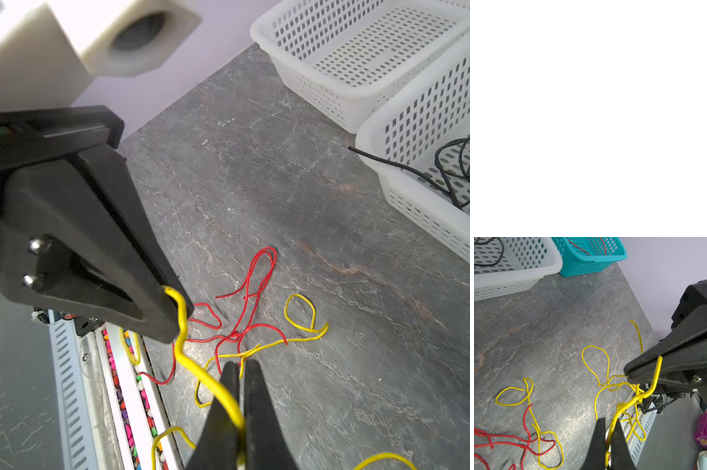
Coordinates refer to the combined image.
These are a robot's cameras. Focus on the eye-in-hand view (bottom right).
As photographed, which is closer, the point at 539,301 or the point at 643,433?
the point at 539,301

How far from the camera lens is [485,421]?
22.9 cm

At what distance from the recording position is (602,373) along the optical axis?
373 millimetres

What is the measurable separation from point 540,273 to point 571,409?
0.258 m

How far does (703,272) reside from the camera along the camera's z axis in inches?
17.97

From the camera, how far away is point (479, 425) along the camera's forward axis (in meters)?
0.225

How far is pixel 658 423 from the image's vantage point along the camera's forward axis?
44.0 cm

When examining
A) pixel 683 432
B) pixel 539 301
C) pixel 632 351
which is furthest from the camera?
pixel 683 432

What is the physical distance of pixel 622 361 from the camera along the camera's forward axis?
43.1 centimetres

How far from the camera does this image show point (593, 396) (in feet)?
1.112

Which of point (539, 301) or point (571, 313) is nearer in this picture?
point (539, 301)

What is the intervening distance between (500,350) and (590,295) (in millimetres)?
296

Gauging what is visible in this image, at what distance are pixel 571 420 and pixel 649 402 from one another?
277 mm

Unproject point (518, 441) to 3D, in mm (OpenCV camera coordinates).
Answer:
(-120, 141, 242)

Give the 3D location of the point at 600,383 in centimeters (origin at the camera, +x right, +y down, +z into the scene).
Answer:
(3.0, 7.6, 36.2)

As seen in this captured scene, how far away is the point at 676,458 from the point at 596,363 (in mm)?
439

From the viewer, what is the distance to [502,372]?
0.846ft
